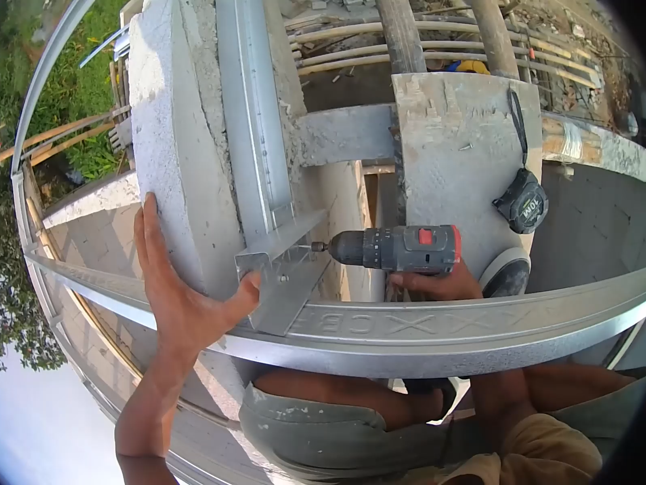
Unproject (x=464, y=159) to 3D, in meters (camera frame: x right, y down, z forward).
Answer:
(0.204, -0.114, 0.298)

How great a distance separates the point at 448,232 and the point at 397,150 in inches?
6.31

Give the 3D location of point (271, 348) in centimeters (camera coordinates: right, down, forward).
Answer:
(-4.5, 9.5, 20.5)

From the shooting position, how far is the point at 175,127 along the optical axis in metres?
0.174

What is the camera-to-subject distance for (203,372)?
0.263 metres

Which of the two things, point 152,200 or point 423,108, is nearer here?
point 152,200

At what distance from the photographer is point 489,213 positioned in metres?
0.323

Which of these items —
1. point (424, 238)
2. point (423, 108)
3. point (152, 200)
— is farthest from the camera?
point (423, 108)

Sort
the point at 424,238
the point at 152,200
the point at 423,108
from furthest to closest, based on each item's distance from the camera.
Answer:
1. the point at 423,108
2. the point at 424,238
3. the point at 152,200

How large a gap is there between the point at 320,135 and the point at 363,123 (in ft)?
0.252

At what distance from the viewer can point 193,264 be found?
0.684 ft

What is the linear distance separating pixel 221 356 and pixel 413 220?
1.038 ft

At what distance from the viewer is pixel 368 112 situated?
0.365 metres

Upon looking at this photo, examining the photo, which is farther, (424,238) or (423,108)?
(423,108)

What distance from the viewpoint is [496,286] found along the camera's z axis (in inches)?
13.29

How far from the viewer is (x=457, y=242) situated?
236 mm

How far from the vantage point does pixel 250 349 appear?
214mm

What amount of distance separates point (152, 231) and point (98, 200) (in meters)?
0.835

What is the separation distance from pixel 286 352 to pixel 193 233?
0.135 m

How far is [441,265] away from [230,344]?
23.3cm

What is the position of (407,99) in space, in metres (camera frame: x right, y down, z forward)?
(0.115, -0.184, 0.273)

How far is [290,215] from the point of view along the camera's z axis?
1.005 ft
